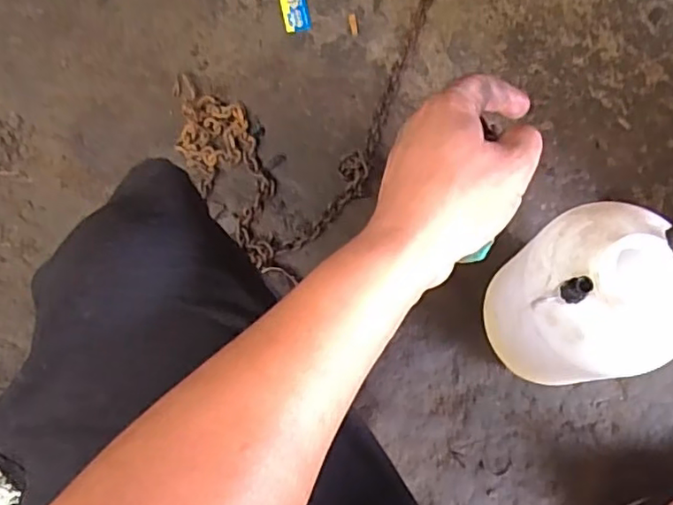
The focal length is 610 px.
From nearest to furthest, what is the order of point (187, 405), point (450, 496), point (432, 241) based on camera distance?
point (187, 405) → point (432, 241) → point (450, 496)

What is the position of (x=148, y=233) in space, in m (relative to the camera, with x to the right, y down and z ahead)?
(-0.102, -0.010, 0.336)

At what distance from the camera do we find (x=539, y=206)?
0.884 m

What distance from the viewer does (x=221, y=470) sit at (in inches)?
9.91

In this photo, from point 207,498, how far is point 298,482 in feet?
0.150

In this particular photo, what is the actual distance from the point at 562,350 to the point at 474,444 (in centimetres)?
27.6

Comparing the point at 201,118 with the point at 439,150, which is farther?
the point at 201,118

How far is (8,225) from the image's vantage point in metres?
0.929

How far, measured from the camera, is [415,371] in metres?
0.831

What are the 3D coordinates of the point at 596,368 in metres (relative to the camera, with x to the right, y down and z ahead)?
(0.257, 0.114, 0.580)

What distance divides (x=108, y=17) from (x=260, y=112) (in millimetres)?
291

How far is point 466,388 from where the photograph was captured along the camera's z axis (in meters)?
0.825

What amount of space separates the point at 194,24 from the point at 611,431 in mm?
858

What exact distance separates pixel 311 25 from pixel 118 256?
72.9 cm

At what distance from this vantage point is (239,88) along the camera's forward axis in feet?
3.042

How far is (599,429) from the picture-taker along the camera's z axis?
2.657ft

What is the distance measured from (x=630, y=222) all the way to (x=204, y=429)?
1.596 feet

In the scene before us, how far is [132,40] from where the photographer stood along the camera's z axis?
0.965 metres

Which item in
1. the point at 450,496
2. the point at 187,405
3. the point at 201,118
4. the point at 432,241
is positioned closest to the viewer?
the point at 187,405

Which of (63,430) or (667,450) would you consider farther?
(667,450)

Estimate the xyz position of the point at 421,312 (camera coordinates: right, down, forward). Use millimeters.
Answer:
(119, 85, 841)

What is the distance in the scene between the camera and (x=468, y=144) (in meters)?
0.326

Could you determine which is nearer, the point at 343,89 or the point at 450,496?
the point at 450,496
